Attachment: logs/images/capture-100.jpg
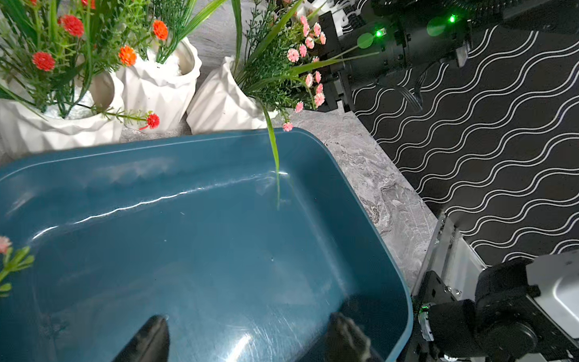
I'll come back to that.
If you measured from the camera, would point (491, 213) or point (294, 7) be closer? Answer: Point (294, 7)
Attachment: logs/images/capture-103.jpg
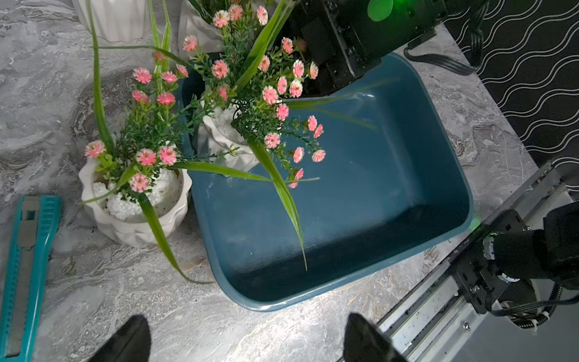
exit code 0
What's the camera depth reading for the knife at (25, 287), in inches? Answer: 7.6 inches
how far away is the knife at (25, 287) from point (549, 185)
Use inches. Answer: 33.6 inches
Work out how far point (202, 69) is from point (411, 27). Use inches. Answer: 5.8 inches
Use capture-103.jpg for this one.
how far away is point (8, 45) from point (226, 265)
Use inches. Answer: 12.9 inches
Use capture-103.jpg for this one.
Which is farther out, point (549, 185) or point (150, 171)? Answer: Point (549, 185)
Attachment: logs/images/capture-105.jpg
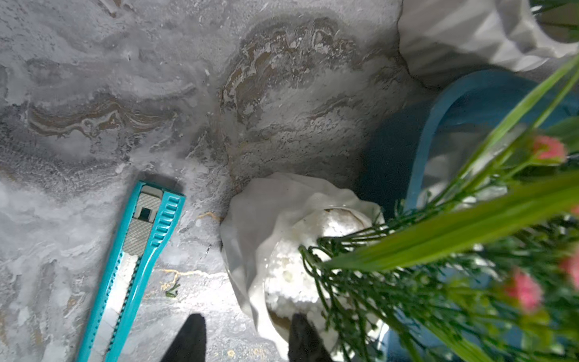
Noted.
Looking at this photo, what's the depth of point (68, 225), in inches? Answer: 5.9 inches
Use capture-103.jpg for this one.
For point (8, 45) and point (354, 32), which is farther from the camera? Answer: Point (8, 45)
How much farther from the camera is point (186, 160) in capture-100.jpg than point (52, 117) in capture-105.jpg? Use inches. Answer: 4.3 inches
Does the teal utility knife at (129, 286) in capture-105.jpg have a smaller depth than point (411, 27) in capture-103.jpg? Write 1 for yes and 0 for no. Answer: 1
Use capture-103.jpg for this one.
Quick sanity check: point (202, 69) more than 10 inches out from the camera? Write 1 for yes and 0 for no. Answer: 0
